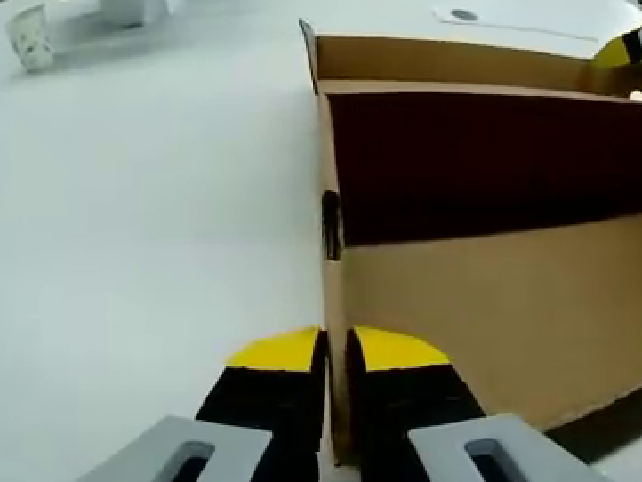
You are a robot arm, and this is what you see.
Please tell me the depth of the spot at pixel 628,150 as seen from the camera.
A: 0.19 metres
B: 0.09 metres
C: 0.04 metres
D: 0.02 metres
=> A
Which of the spot at pixel 59,95 or the spot at pixel 472,356 is the shorter distance from the camera?
A: the spot at pixel 472,356
B: the spot at pixel 59,95
=> A
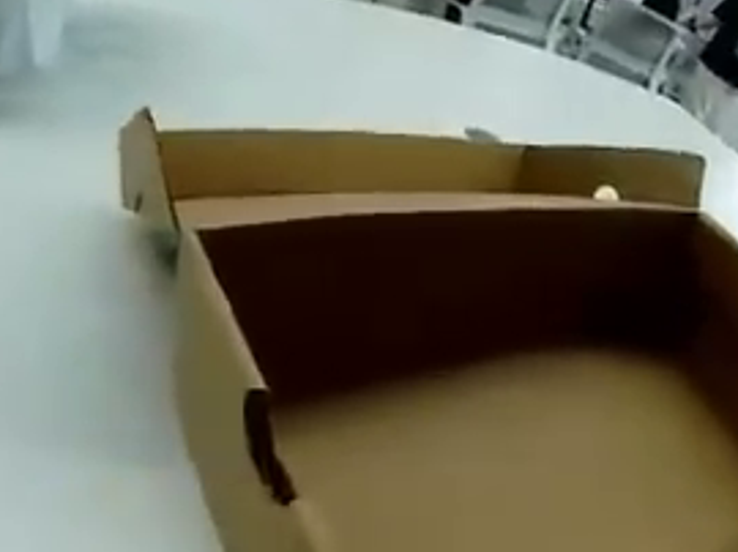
Please tell me the depth of the spot at pixel 528,454 as seen from the camera.
A: 0.23 metres
B: 0.41 metres
=> A
Which of the spot at pixel 280,170 or the spot at pixel 550,280 is the shorter distance from the camera?
A: the spot at pixel 550,280
B: the spot at pixel 280,170
=> A
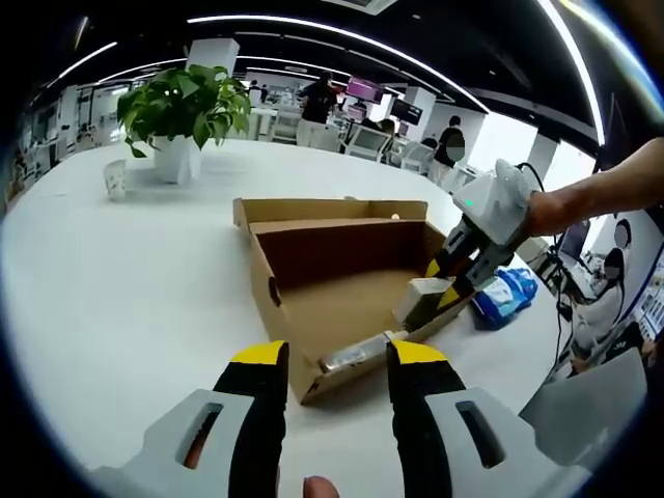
Please tell me the depth of the spot at pixel 357,270 as seen from the camera.
A: 0.60 metres
B: 0.19 metres
C: 0.34 metres
=> C
Which of the spot at pixel 374,149 or the spot at pixel 382,381 is the shorter distance from the camera?
A: the spot at pixel 382,381
B: the spot at pixel 374,149
=> A
